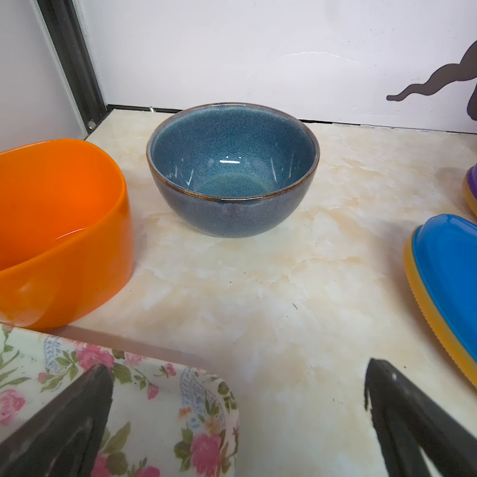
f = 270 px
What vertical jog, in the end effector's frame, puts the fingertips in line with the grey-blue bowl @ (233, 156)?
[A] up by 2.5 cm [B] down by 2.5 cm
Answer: A
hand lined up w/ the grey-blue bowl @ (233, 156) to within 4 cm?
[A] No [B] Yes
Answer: B
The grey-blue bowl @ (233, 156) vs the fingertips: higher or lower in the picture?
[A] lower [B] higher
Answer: B
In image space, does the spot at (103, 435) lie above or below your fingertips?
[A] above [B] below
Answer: B
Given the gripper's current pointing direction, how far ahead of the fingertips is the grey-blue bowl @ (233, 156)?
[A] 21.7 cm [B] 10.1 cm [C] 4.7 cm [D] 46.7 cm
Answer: A
